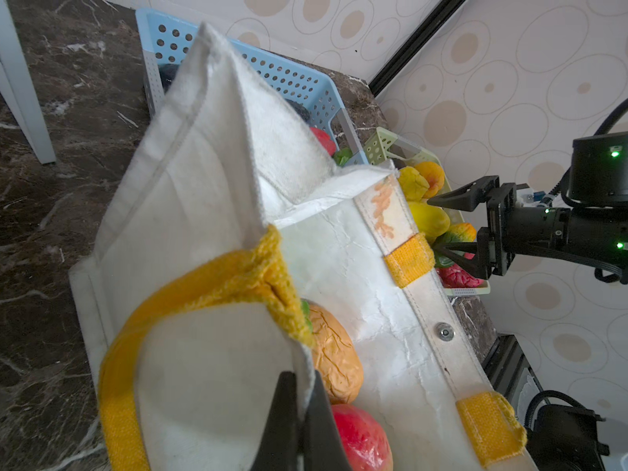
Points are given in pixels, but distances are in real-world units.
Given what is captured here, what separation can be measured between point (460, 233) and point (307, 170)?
439 millimetres

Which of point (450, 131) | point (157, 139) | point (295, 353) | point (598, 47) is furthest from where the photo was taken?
point (450, 131)

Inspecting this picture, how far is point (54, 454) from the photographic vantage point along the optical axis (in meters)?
0.175

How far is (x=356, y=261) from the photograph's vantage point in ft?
0.809

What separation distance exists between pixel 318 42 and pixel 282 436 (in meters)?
0.699

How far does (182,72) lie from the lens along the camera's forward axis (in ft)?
0.298

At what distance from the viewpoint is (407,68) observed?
0.758m

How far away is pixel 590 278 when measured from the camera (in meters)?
0.579

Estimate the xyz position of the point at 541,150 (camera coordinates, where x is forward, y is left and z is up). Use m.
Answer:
(0.596, -0.487, 0.172)

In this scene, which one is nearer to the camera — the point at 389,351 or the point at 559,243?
the point at 389,351

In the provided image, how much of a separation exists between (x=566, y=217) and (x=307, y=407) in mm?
376

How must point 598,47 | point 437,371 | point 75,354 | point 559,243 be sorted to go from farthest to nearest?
point 598,47, point 559,243, point 437,371, point 75,354

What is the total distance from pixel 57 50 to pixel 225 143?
36.5 cm

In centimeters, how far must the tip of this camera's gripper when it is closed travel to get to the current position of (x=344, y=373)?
16.4

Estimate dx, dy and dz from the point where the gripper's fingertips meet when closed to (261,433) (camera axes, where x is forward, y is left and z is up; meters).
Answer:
(0.026, 0.018, -0.034)

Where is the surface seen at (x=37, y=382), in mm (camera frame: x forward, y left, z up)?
(183, 208, -103)

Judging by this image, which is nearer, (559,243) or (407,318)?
(407,318)

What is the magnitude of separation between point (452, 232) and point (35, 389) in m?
0.558

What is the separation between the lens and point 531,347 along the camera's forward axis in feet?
2.179

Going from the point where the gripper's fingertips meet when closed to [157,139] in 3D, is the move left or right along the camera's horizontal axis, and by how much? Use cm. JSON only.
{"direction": "left", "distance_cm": 5.8}

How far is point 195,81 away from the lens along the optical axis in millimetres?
90

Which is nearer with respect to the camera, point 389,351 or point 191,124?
point 191,124

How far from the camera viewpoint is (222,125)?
0.092 metres

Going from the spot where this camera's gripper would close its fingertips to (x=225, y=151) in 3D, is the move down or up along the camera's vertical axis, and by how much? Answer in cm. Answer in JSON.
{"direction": "up", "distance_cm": 8.0}

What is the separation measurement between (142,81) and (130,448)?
0.379 metres

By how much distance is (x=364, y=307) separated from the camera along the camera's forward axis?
10.41 inches

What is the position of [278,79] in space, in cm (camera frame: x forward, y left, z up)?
(42.3, 5.9, 23.5)
